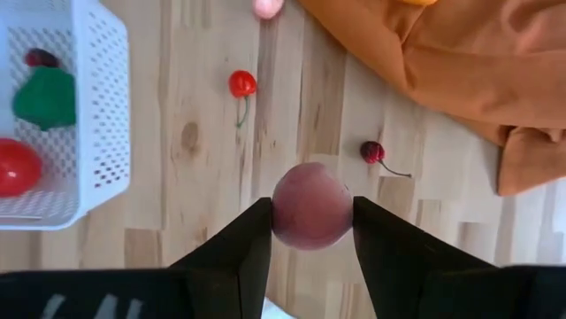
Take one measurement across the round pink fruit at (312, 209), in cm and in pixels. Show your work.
True size ≈ 3.6 cm
Edges: (312, 162), (312, 249)
Apparent size = 249 − 162 = 87 px
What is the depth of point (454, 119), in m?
0.295
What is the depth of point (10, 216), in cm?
22.9
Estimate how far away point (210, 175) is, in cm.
30.3
